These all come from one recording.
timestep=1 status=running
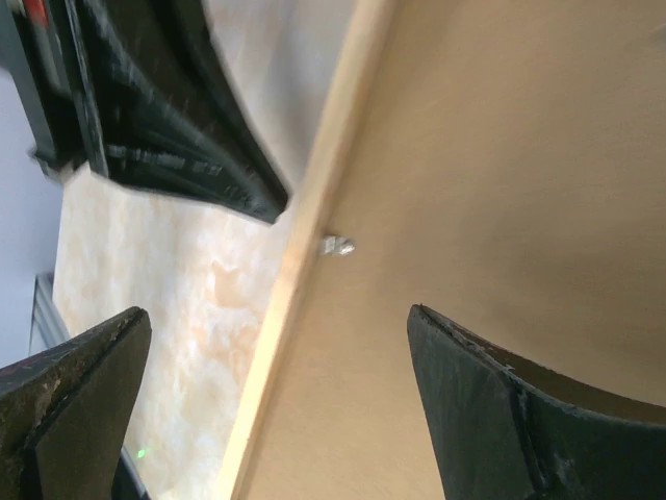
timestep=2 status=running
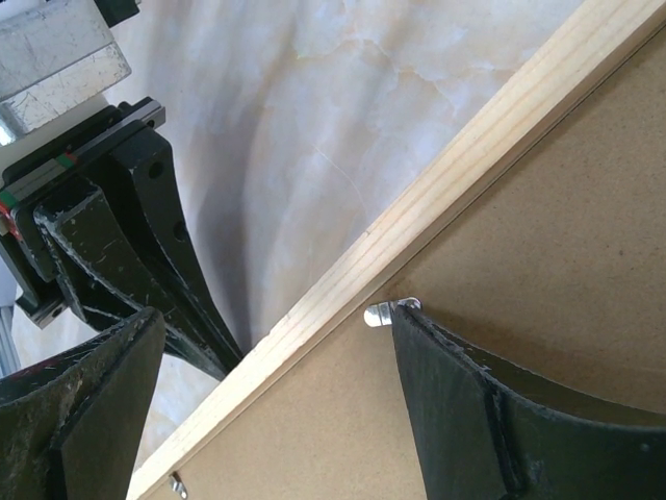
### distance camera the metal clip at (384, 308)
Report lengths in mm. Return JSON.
{"result_mm": 163}

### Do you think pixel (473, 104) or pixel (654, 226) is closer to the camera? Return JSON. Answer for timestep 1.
{"result": "pixel (654, 226)"}

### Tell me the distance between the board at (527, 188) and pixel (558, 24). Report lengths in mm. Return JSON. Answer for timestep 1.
{"result_mm": 51}

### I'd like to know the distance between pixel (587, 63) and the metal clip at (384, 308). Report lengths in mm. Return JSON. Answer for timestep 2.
{"result_mm": 93}

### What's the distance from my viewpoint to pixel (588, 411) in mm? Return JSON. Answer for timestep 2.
{"result_mm": 72}

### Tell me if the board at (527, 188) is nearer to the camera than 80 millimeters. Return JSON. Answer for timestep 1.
{"result": false}

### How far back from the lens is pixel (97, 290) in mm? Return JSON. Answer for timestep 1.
{"result_mm": 440}

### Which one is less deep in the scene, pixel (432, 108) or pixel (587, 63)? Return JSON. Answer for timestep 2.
{"result": "pixel (587, 63)"}

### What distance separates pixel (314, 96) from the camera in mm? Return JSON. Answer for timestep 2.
{"result_mm": 195}

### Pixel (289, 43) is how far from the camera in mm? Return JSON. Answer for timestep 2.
{"result_mm": 205}

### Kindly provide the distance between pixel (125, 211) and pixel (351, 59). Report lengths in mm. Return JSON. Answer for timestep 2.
{"result_mm": 110}

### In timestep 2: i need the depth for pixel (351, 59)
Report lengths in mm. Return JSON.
{"result_mm": 181}

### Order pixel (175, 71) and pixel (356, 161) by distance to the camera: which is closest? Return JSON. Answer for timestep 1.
{"result": "pixel (175, 71)"}

